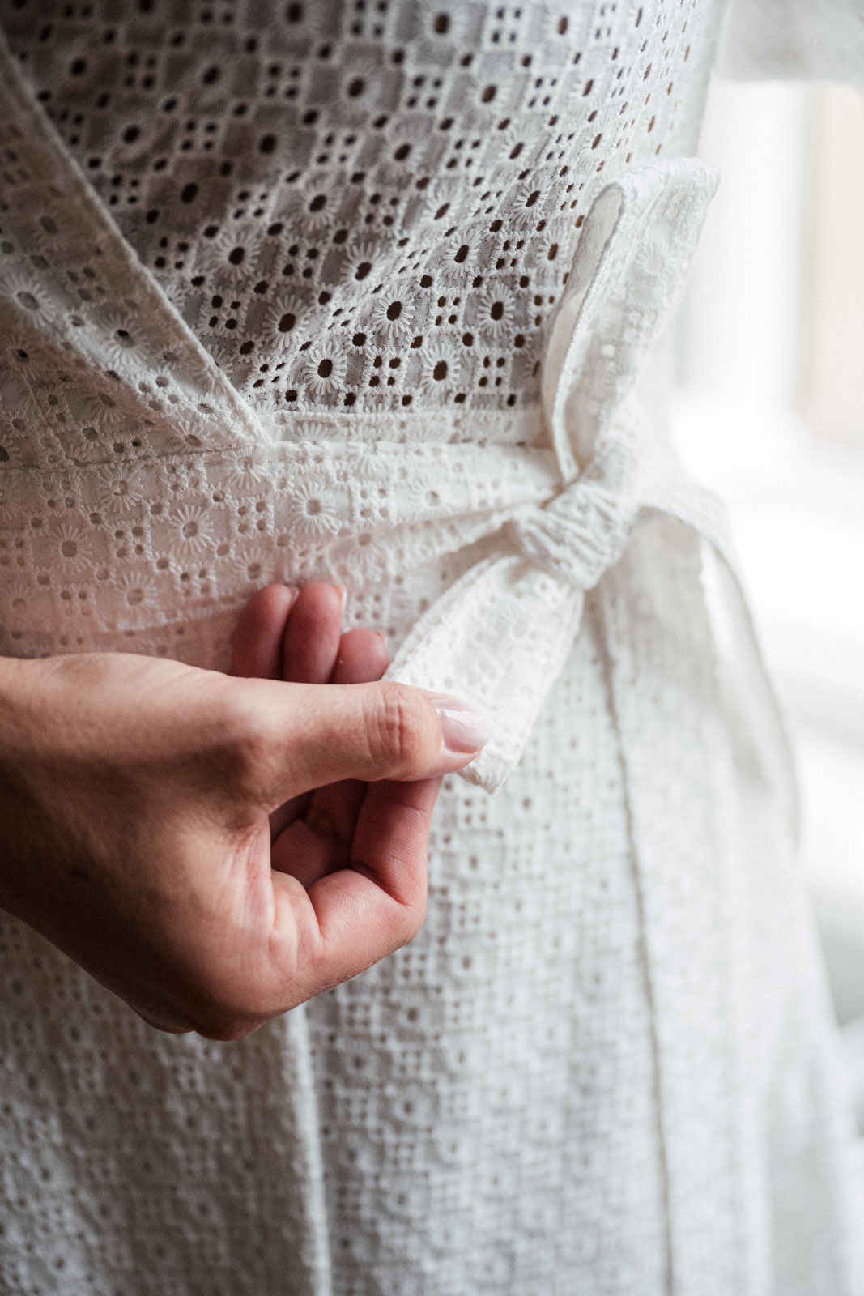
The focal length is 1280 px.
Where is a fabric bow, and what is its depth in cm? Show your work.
Location: (591, 455)
Edges: (466, 777), (689, 159)
Apparent size = √((689 - 466)² + (777 - 159)²) = 657 px
Real size ≈ 15.5 cm
Distance = focal length · real size / apparent size = 1280 · 15.5 / 657 = 30.2 cm
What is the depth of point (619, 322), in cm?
30.4
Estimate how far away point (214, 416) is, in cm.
27.1
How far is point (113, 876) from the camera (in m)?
0.258
